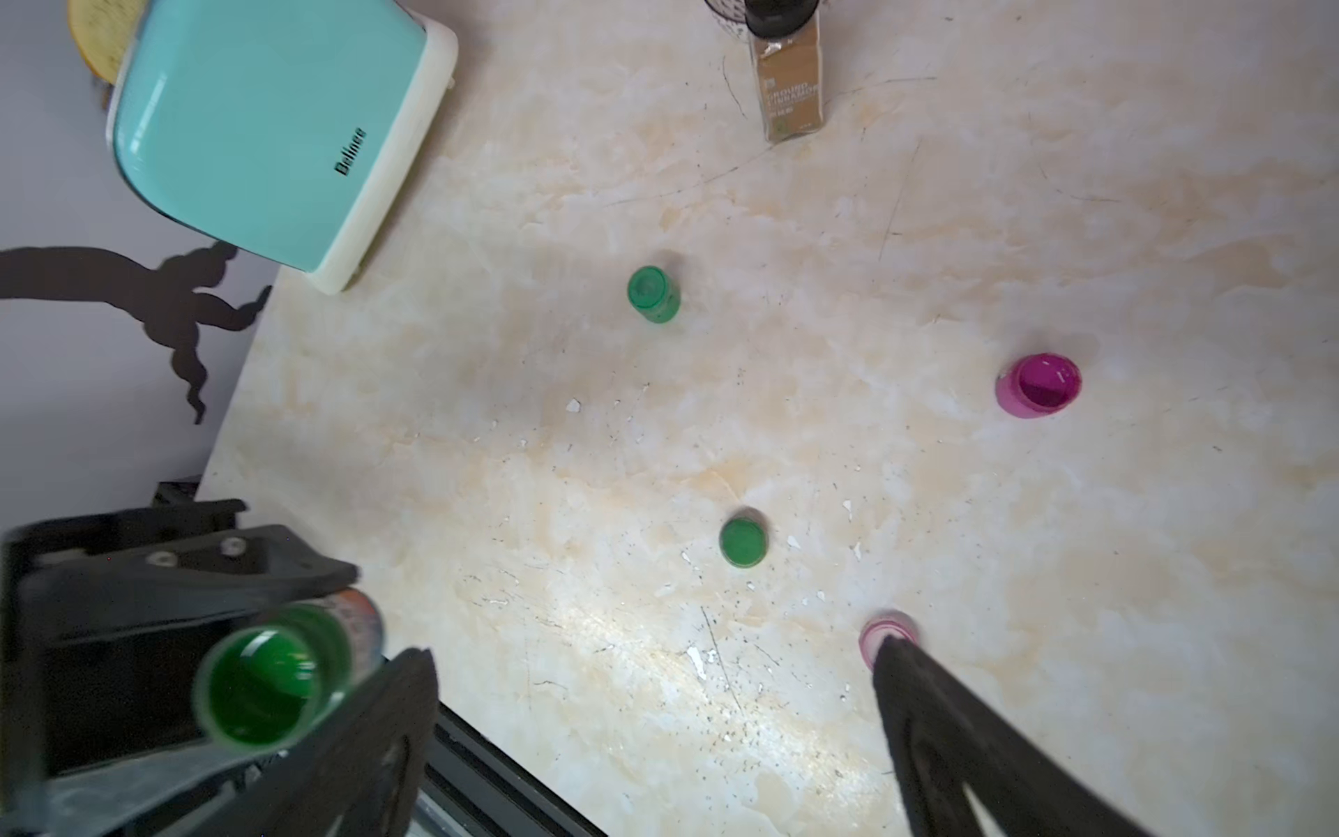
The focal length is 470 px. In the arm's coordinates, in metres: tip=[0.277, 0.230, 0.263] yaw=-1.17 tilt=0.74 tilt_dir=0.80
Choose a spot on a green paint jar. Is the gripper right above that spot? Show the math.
Green paint jar: at (286, 667)
Going straight down, the gripper lands at: (775, 557)
Gap right in the picture ≈ -0.103 m
Gap up in the picture ≈ -0.009 m
Picture right, in the arm's axes = (cos(yaw), sin(yaw)) = (cos(-1.17), sin(-1.17)) = (0.390, -0.921)
Picture up, in the arm's axes = (-sin(yaw), cos(yaw)) = (0.921, 0.390)
Move = gap right · picture right + gap up · picture up = -0.103 · (0.390, -0.921) + (-0.009) · (0.921, 0.390) = (-0.048, 0.091) m
Goal = tip + move = (0.277, 0.230) + (-0.048, 0.091) = (0.229, 0.321) m
Length of the move = √((-0.048)² + 0.091²) = 0.103 m
Lined up (within 0.02 m)? 0.103 ≥ 0.02, so no
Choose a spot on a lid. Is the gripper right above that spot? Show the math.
Lid: at (741, 533)
Going straight down, the gripper lands at: (775, 557)
Gap right in the picture ≈ -0.022 m
Gap up in the picture ≈ 0.016 m
Picture right, in the arm's axes = (cos(yaw), sin(yaw)) = (cos(-1.17), sin(-1.17)) = (0.390, -0.921)
Picture up, in the arm's axes = (-sin(yaw), cos(yaw)) = (0.921, 0.390)
Move = gap right · picture right + gap up · picture up = -0.022 · (0.390, -0.921) + 0.016 · (0.921, 0.390) = (0.006, 0.027) m
Goal = tip + move = (0.277, 0.230) + (0.006, 0.027) = (0.283, 0.257) m
Length of the move = √(0.006² + 0.027²) = 0.028 m
Lined up (within 0.02 m)? 0.028 ≥ 0.02, so no
